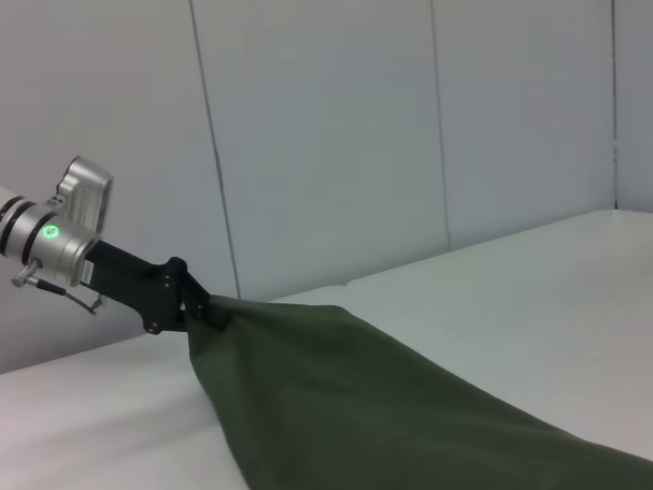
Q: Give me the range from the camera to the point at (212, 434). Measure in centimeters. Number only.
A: 58.7
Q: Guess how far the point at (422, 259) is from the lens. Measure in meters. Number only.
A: 1.107
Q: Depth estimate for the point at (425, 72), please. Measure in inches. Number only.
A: 40.5
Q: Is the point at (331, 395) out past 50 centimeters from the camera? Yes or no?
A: yes
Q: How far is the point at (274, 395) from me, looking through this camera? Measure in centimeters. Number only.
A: 60.1
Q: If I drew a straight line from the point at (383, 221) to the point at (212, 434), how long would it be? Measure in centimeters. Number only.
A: 54.9
